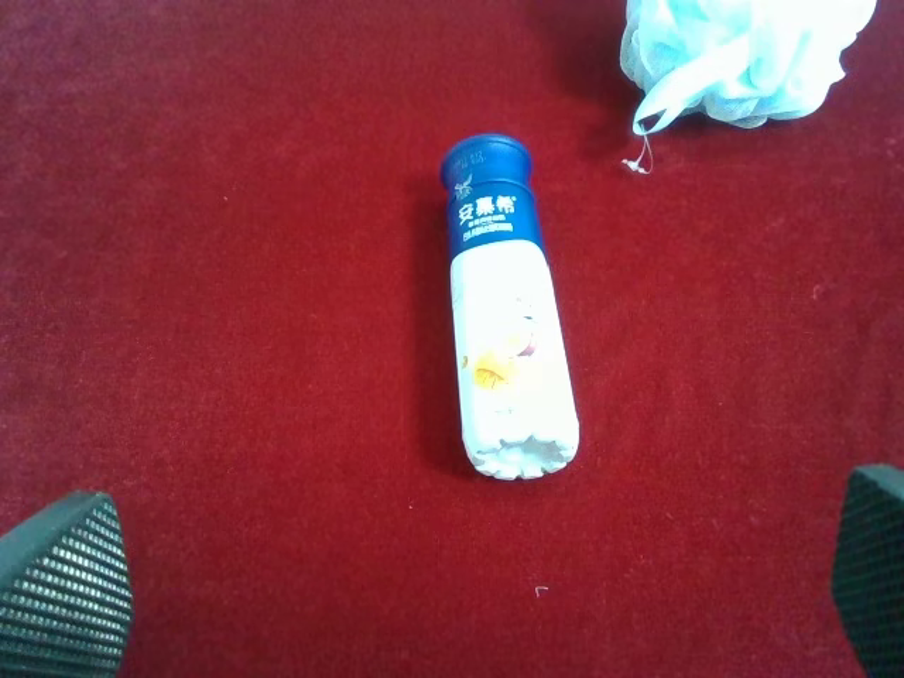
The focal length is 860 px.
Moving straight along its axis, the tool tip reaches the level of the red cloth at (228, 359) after twenty-eight centimetres.
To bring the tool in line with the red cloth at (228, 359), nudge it left.
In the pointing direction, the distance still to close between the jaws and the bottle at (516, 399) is twenty-two centimetres.
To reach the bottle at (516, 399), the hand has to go right.
